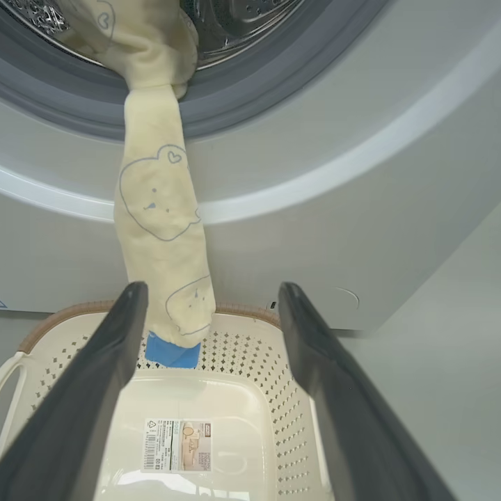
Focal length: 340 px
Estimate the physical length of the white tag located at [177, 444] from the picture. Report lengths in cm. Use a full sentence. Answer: The estimated length of the white tag located at [177, 444] is 7.7 cm.
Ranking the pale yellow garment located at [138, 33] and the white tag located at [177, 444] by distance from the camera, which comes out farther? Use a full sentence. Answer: Between the pale yellow garment located at [138, 33] and the white tag located at [177, 444], the object deeper in the scene is the white tag.
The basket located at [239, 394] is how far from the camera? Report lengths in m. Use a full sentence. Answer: Seen from the camera, the basket located at [239, 394] lies at a depth of 0.427 m.
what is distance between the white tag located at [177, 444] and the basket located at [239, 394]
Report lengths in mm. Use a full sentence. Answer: As the crow flies, the white tag located at [177, 444] to the basket located at [239, 394] is 93 mm.
